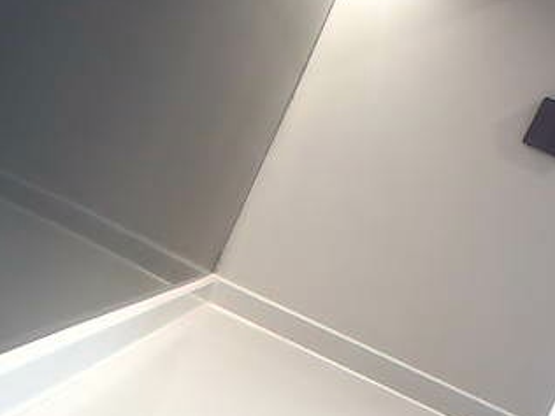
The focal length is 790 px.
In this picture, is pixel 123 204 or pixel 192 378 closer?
pixel 123 204

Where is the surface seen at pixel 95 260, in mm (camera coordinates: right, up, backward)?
(-177, -52, -766)

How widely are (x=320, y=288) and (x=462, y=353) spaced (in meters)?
0.26

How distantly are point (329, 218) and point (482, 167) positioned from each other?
268mm

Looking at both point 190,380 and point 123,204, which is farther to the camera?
point 190,380

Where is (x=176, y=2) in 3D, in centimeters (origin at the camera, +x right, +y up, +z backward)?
(-9.1, 18.6, -71.3)

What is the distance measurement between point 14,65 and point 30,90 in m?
0.03

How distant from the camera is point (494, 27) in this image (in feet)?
4.51

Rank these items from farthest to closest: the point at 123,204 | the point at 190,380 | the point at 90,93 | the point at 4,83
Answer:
the point at 190,380 > the point at 123,204 > the point at 90,93 > the point at 4,83

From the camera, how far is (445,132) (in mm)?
1384

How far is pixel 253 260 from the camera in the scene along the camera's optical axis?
56.11 inches

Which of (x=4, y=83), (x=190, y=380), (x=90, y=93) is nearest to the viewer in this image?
(x=4, y=83)

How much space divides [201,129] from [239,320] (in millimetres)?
545

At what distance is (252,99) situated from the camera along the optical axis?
1143 mm

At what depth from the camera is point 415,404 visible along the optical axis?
1359 millimetres

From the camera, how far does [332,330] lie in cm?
139.6

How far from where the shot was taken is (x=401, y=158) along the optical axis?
1.39 metres

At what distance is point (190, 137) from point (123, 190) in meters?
0.18

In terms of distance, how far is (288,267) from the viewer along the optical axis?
4.648ft

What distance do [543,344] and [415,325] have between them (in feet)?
0.67

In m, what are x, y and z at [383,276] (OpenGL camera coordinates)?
(0.182, -0.118, -1.394)

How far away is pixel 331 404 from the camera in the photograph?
3.713 feet

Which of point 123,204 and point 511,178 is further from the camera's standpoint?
point 511,178
